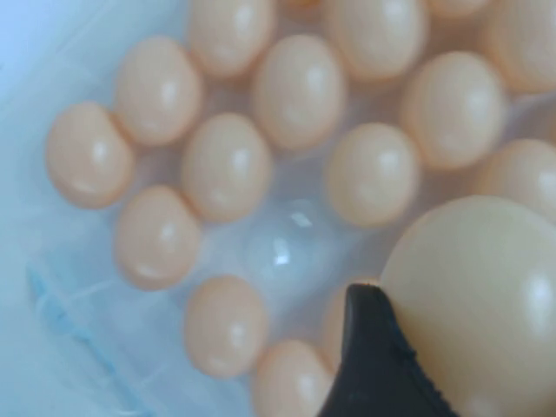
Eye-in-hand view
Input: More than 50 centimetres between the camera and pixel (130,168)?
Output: no
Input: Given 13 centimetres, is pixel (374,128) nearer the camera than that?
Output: no
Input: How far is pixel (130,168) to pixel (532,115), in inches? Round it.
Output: 8 inches
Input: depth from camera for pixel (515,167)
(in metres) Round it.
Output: 0.23 metres
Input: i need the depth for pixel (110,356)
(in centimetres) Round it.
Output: 32 centimetres
